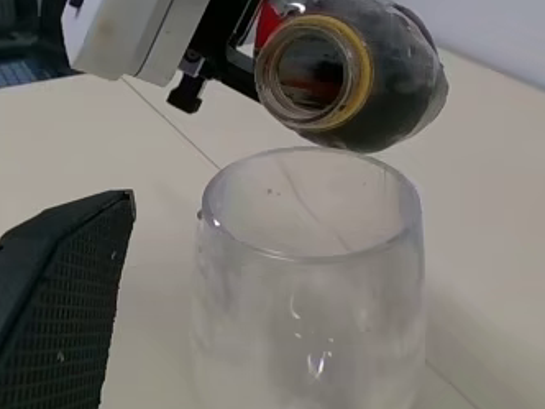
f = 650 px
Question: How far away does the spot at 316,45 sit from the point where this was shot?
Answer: Close to 17.1 centimetres.

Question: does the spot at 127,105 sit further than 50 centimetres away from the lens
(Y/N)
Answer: Y.

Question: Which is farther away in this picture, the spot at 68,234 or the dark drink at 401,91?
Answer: The dark drink at 401,91 is more distant.

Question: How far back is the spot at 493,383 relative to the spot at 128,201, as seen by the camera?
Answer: Close to 25.8 centimetres.

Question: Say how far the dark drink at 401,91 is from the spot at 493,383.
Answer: Approximately 24.0 centimetres.

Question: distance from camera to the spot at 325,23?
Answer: Maybe 16.9 centimetres.

